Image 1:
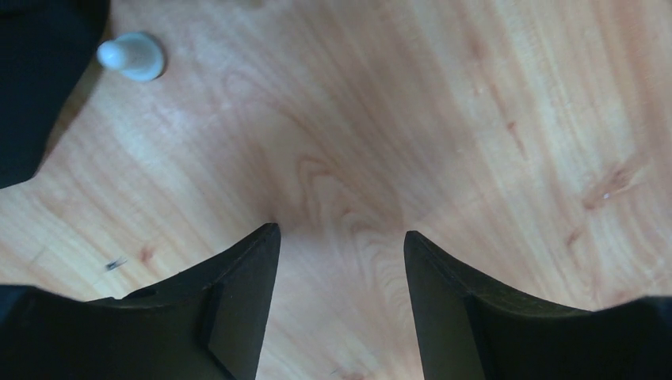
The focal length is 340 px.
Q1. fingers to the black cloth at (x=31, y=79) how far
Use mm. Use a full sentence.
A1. The straight-line distance between the gripper tips and the black cloth at (x=31, y=79) is 118mm.

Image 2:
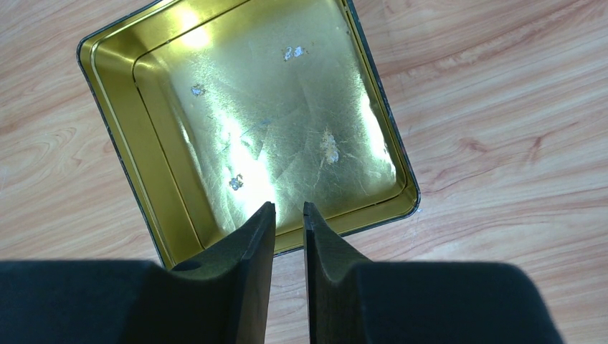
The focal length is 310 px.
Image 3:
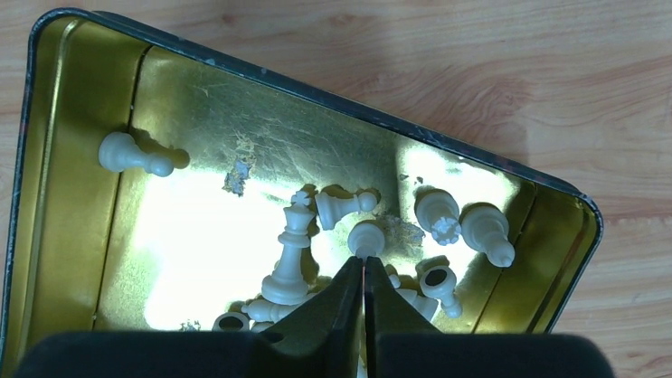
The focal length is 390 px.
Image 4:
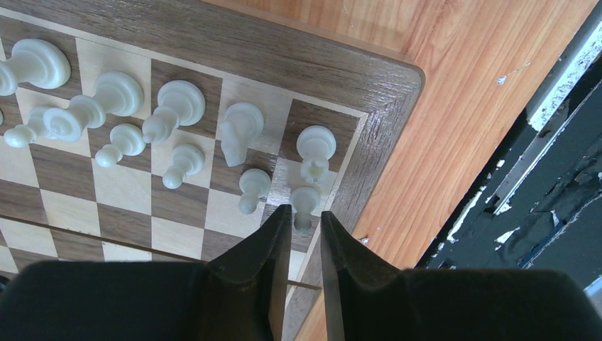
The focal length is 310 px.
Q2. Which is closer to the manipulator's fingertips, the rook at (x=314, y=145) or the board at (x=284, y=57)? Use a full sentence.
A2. In the comparison of the rook at (x=314, y=145) and the board at (x=284, y=57), the gripper's nearest is the rook.

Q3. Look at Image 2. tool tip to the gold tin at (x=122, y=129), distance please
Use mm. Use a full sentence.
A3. From the end effector fingertips to the gold tin at (x=122, y=129) it is 134mm.

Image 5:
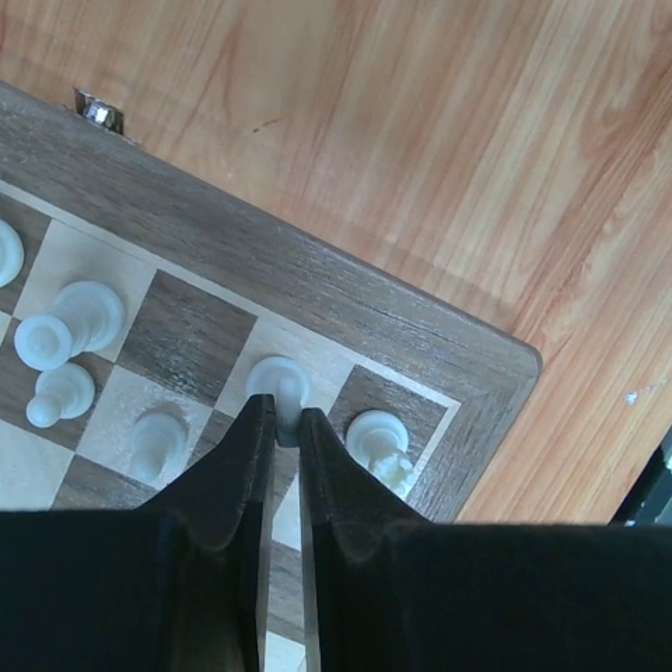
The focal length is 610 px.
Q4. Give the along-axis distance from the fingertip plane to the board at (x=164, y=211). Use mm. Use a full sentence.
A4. The approach-axis offset between the TCP and the board at (x=164, y=211) is 48mm.

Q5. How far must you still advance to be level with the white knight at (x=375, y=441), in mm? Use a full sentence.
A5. The forward offset of the white knight at (x=375, y=441) from the gripper's fingertips along the gripper's pointing direction is 7mm.

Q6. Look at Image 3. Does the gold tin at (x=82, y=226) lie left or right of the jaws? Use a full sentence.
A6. The lateral correction needed for the gold tin at (x=82, y=226) is to the left.

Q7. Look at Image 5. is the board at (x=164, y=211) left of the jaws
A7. yes

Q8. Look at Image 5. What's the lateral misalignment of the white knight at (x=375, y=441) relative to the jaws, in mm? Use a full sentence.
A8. The TCP must translate sideways to align with the white knight at (x=375, y=441), by 25mm right.

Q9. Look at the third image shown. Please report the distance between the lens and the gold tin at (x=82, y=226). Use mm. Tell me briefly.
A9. The camera depth at the gold tin at (x=82, y=226) is 148mm.

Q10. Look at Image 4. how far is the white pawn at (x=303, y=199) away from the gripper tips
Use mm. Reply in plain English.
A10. Straight-line range from the fingertips to the white pawn at (x=303, y=199): 7mm.

